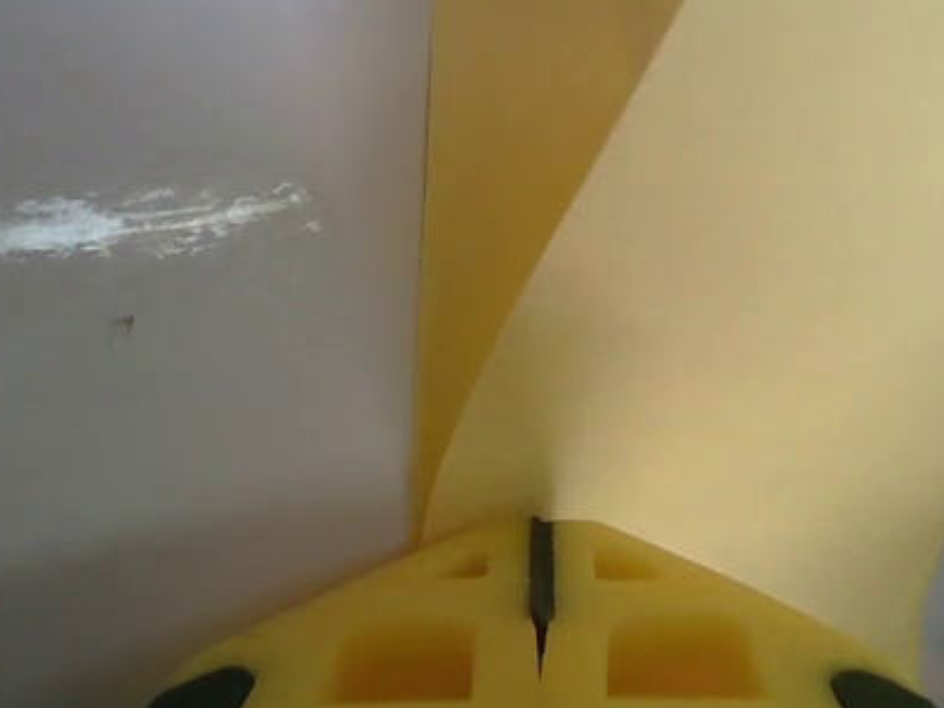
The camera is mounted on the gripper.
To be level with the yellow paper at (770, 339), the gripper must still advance 3 cm.
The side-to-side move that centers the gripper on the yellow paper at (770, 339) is 3 cm to the right.
